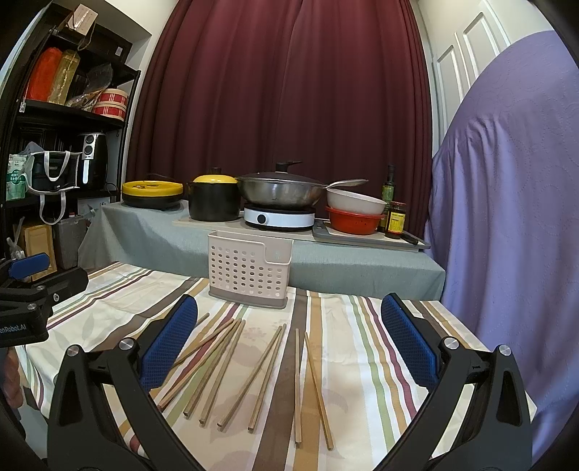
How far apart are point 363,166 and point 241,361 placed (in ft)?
3.425

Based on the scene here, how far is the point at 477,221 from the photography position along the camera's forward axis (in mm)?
535

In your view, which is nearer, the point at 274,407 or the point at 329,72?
the point at 274,407

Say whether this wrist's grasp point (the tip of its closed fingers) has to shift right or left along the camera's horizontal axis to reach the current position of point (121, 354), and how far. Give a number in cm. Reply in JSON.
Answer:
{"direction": "left", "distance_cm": 6.4}

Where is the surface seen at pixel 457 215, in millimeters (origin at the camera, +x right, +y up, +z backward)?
(597, 67, -630)

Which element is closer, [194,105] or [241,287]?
[241,287]

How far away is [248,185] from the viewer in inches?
27.65

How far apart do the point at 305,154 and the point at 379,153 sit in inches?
15.29

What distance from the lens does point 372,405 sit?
214 mm

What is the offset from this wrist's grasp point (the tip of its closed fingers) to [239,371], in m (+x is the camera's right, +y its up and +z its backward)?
(-0.073, -0.162, -0.144)

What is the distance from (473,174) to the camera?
561 millimetres

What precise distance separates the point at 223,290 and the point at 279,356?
8.88 inches

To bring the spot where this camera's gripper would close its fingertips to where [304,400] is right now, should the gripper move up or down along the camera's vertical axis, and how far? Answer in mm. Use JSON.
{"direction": "down", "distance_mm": 178}

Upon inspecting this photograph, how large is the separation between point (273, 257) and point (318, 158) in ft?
2.454

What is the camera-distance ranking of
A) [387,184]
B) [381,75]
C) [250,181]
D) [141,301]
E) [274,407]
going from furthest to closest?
[381,75] → [387,184] → [250,181] → [141,301] → [274,407]

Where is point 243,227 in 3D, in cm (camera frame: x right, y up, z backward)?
(-15.5, 2.1, -74.6)

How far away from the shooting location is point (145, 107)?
3.309 feet

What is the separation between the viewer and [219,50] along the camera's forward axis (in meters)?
0.973

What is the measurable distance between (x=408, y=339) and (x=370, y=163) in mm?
1123

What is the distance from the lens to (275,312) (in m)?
0.461

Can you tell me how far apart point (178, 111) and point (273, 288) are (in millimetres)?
1235

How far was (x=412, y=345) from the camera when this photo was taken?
0.075 meters

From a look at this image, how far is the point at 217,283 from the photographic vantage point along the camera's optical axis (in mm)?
485

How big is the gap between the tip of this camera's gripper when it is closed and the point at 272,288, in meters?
0.349

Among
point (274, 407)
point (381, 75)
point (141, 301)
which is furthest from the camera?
point (381, 75)

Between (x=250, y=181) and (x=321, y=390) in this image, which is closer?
(x=321, y=390)

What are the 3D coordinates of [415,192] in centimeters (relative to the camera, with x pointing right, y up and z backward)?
(57.8, 18.7, -89.3)
